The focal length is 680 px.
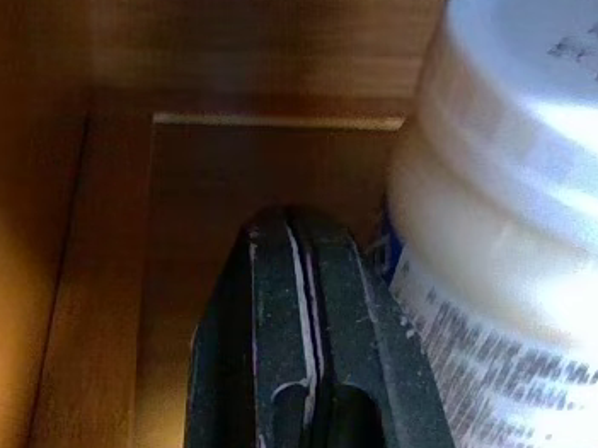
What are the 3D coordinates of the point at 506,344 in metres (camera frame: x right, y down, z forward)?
(0.027, 0.016, 0.091)

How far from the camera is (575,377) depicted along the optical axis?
3.58 inches

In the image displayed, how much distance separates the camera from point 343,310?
0.078 meters

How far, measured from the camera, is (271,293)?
0.078m

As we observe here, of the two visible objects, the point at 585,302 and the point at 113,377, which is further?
the point at 113,377

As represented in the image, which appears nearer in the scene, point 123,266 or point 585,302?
point 585,302

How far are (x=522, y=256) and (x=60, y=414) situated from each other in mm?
103

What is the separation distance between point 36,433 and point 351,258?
0.089 metres

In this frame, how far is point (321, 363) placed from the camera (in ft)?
0.238

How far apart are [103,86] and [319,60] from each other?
74 millimetres

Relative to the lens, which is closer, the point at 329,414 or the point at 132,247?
the point at 329,414

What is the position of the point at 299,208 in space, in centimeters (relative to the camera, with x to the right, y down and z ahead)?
(0.0, -0.2, 9.2)

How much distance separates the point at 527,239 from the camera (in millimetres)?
81

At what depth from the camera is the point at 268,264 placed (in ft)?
0.270

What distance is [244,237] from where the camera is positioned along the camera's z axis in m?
0.087

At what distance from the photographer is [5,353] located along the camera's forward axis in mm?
123
